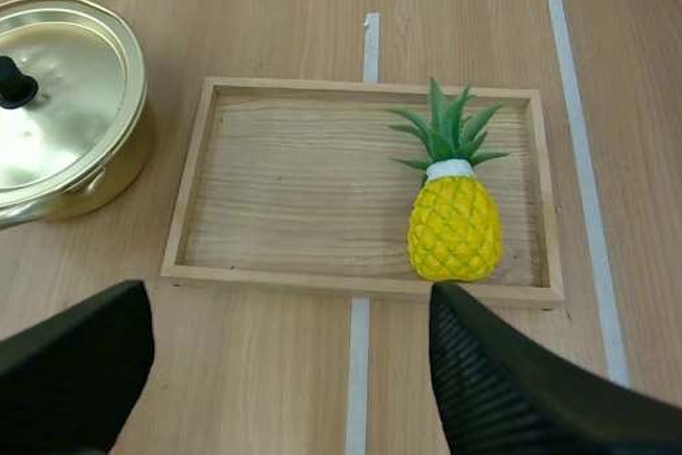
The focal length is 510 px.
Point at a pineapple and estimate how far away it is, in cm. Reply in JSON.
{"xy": [454, 239], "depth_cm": 29.2}
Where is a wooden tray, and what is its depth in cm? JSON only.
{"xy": [296, 200], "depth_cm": 36.6}
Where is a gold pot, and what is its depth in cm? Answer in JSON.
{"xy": [42, 126], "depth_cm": 32.3}
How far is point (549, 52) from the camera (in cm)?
42.3
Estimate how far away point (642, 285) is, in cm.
33.8
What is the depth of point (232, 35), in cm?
44.4
